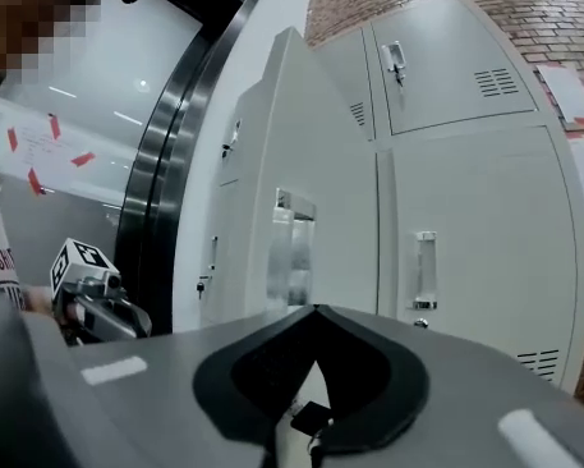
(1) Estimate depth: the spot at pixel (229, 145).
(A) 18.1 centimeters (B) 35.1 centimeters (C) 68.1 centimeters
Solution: C
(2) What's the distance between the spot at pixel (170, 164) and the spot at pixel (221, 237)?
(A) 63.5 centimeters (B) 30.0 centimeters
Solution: B
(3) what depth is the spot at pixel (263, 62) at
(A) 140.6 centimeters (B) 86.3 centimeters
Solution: B
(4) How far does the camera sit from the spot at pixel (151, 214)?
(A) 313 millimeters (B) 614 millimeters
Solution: B
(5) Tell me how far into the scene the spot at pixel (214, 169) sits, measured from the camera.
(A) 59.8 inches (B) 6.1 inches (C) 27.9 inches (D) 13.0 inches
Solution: C
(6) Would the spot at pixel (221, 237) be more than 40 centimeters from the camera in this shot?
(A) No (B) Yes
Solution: B
